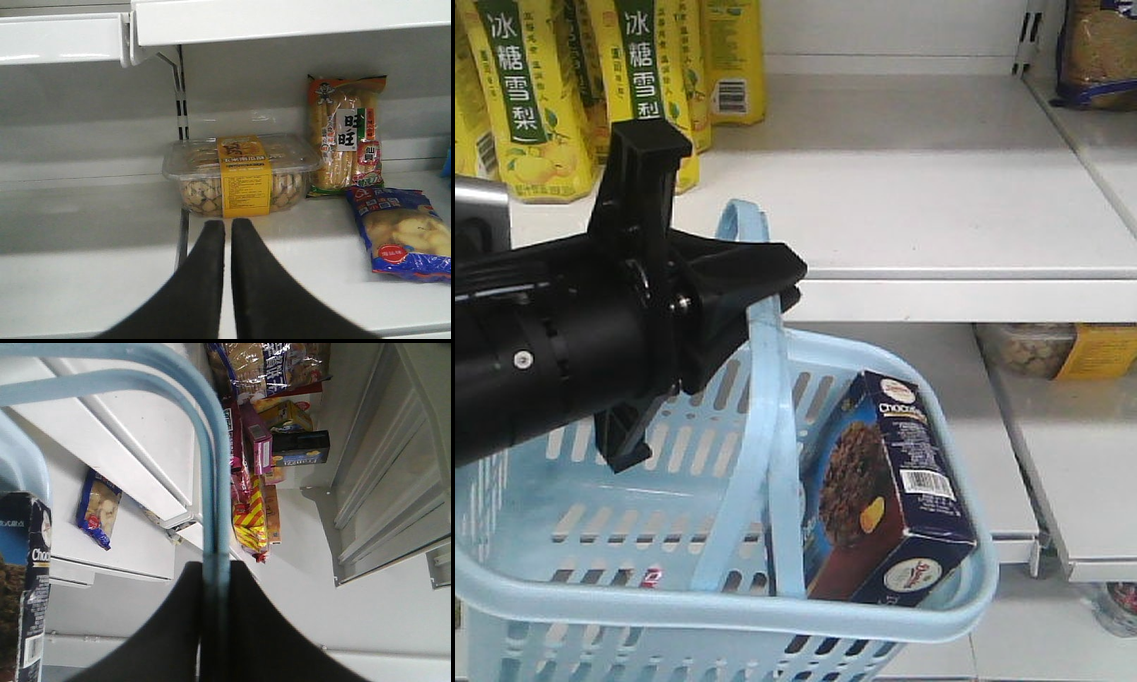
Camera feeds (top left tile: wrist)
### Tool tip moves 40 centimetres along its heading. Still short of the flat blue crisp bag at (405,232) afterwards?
Nope.

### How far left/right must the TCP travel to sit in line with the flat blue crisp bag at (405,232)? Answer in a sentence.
The side-to-side move that centers the gripper on the flat blue crisp bag at (405,232) is 22.1 centimetres to the right.

